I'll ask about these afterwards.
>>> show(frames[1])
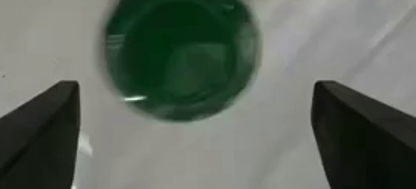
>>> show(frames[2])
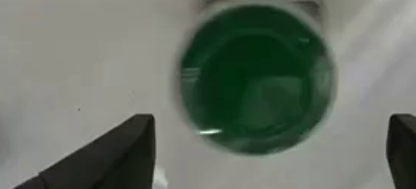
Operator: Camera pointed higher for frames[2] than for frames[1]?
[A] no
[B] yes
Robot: [B] yes
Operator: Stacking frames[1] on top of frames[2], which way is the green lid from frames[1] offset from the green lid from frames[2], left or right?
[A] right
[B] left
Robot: [B] left
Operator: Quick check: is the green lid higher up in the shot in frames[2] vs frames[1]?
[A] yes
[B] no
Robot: [B] no
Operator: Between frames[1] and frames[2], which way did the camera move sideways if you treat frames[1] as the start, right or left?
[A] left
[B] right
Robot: [A] left
